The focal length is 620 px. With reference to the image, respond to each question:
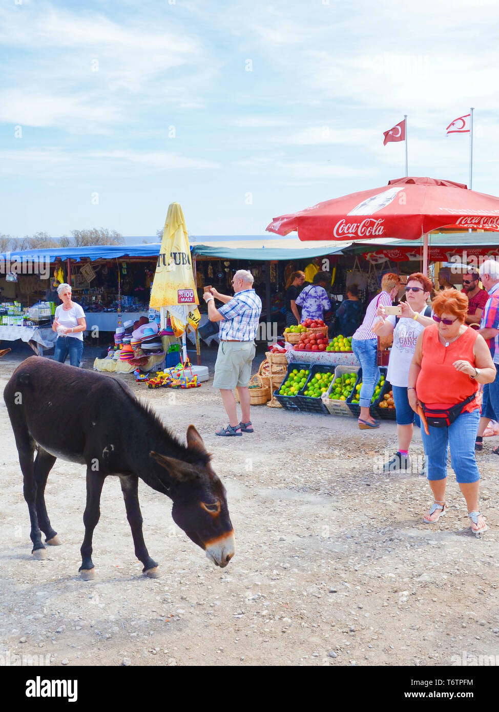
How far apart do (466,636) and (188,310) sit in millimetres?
8867

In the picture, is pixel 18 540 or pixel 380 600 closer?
pixel 380 600

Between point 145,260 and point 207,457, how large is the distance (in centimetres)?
1475

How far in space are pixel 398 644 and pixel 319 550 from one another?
1.24 m

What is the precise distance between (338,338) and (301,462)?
299 centimetres

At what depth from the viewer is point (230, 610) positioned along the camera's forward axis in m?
3.69

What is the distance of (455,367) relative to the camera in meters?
4.39

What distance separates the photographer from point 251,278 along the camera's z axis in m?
7.60

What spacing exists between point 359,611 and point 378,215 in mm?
5268

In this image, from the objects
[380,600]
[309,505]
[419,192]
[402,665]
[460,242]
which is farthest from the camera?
[460,242]

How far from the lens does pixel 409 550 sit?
14.6 feet

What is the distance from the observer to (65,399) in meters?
4.09

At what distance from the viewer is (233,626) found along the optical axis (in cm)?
350

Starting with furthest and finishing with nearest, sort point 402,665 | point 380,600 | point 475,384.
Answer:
1. point 475,384
2. point 380,600
3. point 402,665

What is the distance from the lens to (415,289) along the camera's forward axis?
5.73 meters

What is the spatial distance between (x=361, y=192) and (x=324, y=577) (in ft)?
21.0

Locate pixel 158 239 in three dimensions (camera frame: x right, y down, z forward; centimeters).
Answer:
(-1021, -1302, 6875)

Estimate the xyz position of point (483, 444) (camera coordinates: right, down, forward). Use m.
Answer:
(2.75, 1.04, 7.21)

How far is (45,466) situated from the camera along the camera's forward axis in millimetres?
4645

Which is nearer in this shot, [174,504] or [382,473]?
[174,504]

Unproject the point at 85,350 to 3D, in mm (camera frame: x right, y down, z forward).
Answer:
(-4481, -161, 16797)

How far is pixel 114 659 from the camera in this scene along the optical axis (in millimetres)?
3219
